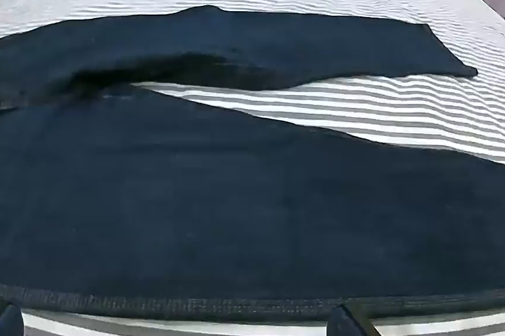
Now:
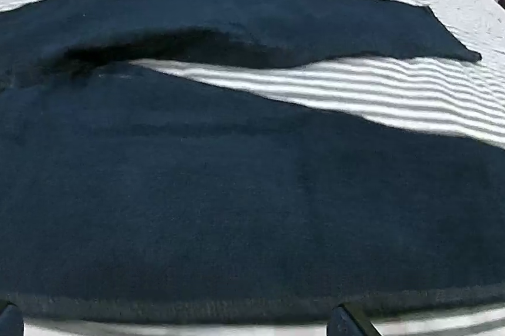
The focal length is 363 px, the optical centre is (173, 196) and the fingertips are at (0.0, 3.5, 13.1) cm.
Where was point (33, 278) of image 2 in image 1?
[41, 275]
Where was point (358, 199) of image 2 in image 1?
[339, 210]
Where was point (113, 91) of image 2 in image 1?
[116, 111]
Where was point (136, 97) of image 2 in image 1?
[138, 117]
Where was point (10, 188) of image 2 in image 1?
[23, 197]
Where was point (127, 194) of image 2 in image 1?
[128, 205]
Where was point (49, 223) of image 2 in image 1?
[56, 228]
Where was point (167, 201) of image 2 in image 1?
[163, 211]
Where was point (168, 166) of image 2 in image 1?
[164, 180]
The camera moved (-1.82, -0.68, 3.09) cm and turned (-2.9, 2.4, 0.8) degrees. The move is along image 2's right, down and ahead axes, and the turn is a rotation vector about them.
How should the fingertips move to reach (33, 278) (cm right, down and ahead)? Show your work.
Same point in image 1: (41, 275)
Lens distortion: significant, but it mostly cancels in the depth
With the camera's turn undone = (41, 275) rotated by (2.9, -2.4, -0.8) degrees = (26, 259)
Shift in y = 259 - 278 = -19 px
Pixels from centre = 259 - 196 = 63 px
Depth = (focal length * move down - pixels from centre * move ahead) / shift = (363 * (-0.68) - 63 * 3.09) / (-19) = (-246.84 - 194.67) / (-19) = -441.51 / (-19) = 23.2 cm
Right of the camera: about -9.6 cm
Down from the camera: about 5.6 cm
Offset = (right, down, depth) - fingertips = (-9.6, 5.6, 23.2) - (0.0, 3.5, 13.1) = (-9.6, 2.1, 10.1) cm
Between the fingers? no
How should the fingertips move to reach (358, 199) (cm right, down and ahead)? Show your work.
Same point in image 1: (339, 210)
Lens distortion: too large to triangulate
Depth by eye: about 27.4 cm
Right of the camera: about 15.4 cm
Down from the camera: about 0.2 cm
Offset = (right, down, depth) - fingertips = (15.4, 0.2, 27.4) - (0.0, 3.5, 13.1) = (15.4, -3.3, 14.3) cm
Between the fingers? no
